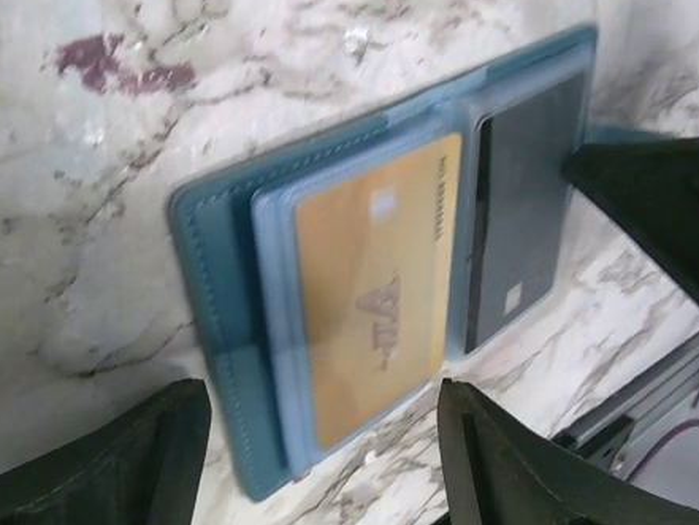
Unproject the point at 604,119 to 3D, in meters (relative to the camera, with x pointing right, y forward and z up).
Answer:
(0.100, 0.247, 0.055)

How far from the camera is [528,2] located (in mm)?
184

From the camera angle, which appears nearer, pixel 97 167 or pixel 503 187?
pixel 97 167

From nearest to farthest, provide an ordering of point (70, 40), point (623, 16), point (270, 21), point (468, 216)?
point (70, 40) → point (270, 21) → point (468, 216) → point (623, 16)

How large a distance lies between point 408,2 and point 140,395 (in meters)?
0.111

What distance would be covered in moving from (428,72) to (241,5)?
6.0 cm

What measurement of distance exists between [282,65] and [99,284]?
5.9cm

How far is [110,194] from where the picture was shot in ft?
0.386

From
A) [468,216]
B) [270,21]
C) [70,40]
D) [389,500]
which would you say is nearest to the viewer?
[70,40]

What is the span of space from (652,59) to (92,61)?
0.748ft

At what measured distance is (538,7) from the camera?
0.617ft

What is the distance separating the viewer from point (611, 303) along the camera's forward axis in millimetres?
346

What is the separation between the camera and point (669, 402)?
0.564 metres

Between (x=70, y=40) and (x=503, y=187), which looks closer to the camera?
(x=70, y=40)

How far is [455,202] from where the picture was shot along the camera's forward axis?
0.174m

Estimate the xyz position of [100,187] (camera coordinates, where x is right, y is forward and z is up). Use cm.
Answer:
(-4.6, 11.6, 1.4)

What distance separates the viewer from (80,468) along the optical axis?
0.088 m

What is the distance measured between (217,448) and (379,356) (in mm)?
53

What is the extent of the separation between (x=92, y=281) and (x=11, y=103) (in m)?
0.036

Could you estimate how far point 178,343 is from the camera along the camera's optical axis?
142mm

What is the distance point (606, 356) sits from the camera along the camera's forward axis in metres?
0.385

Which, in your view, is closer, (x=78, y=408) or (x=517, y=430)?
(x=517, y=430)

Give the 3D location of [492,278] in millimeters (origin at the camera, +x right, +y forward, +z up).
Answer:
(47, 206, -6)
